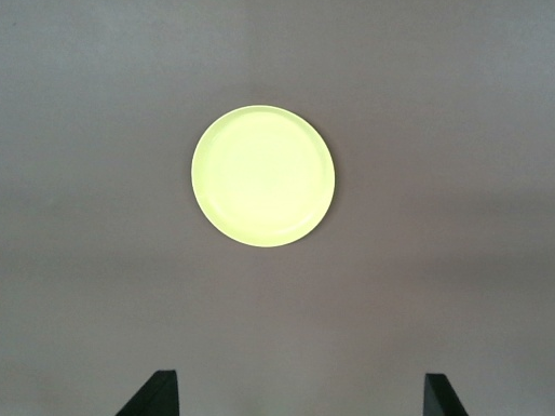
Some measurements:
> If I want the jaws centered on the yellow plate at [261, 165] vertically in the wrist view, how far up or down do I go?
Up by 101 millimeters
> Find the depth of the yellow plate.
547 millimeters
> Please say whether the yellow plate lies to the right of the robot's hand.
No
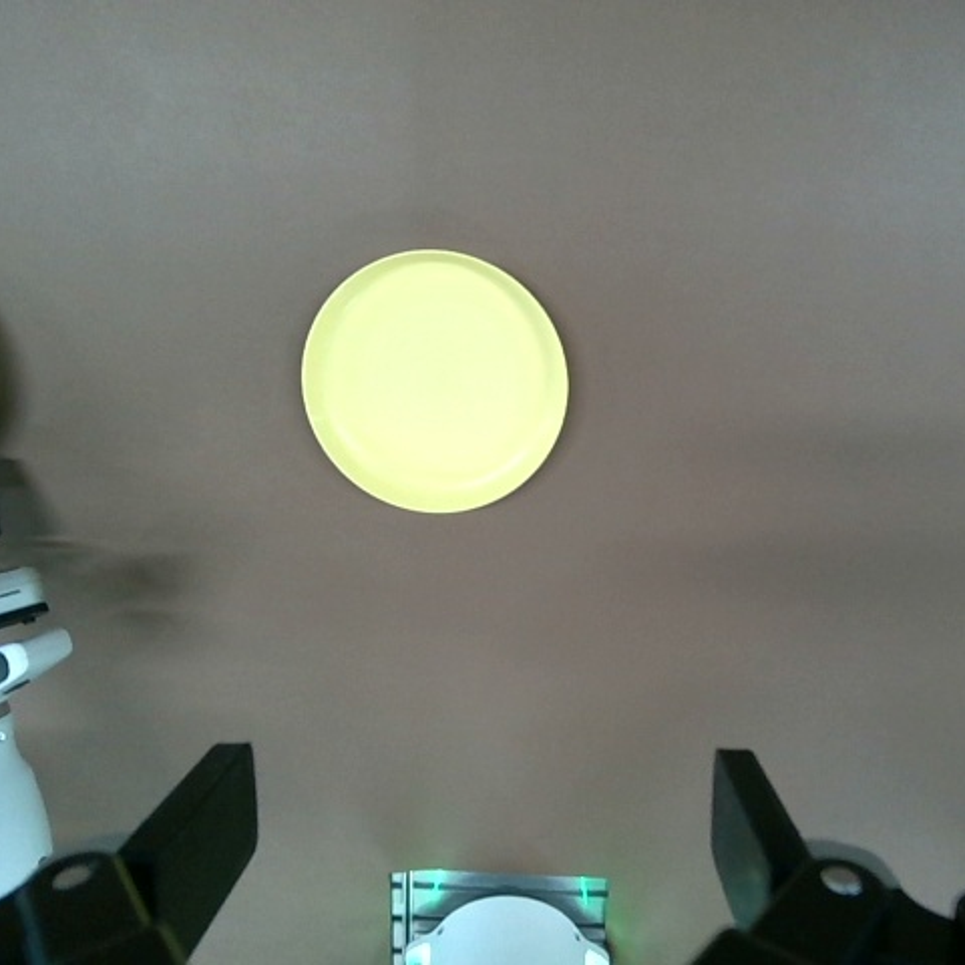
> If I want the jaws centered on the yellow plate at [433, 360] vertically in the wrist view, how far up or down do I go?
Up by 102 millimeters
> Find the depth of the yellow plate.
547 millimeters
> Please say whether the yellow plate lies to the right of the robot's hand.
No
